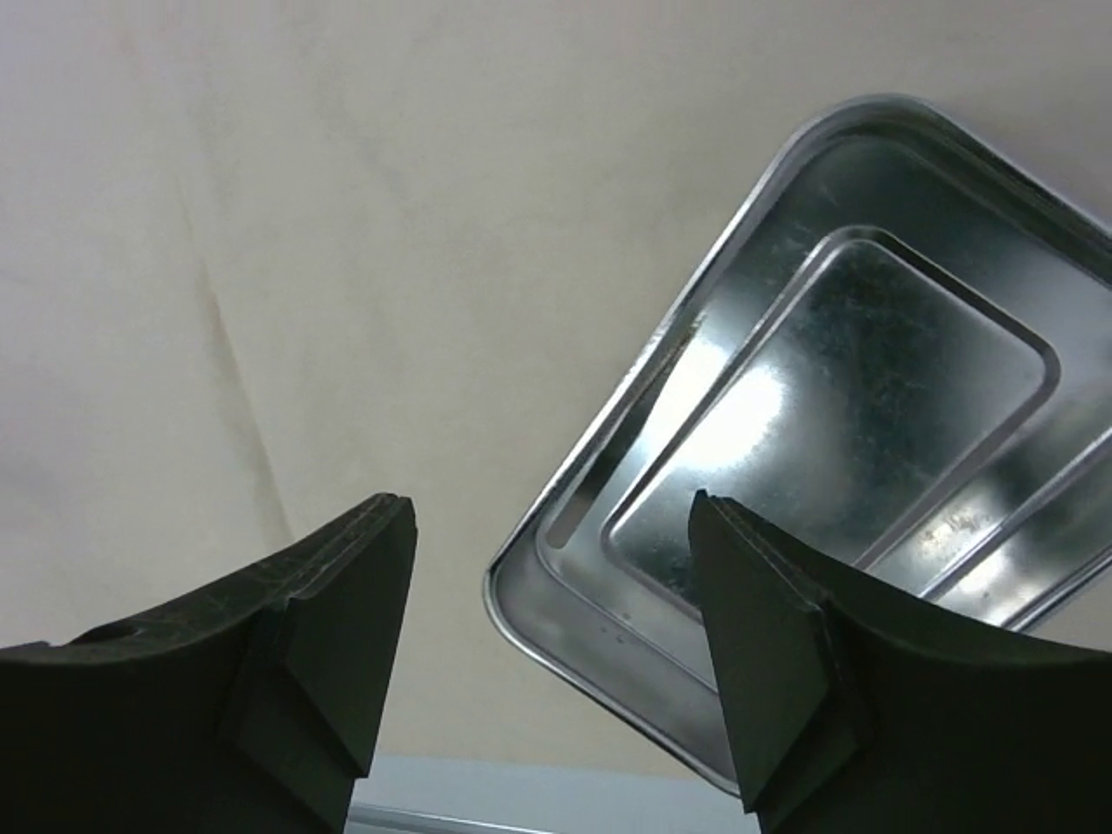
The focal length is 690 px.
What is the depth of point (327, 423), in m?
0.327
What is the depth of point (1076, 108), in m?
0.207
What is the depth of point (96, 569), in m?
0.414
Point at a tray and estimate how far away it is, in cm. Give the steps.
Pixel: (878, 365)
Opposite edges: (659, 330), (1051, 606)
Span in pixels = sqrt((1051 - 659)^2 + (606 - 330)^2) = 479 px
Real span: about 17.7 cm
Distance = focal length * real span / span in pixels = 690 * 17.7 / 479 = 25.5 cm
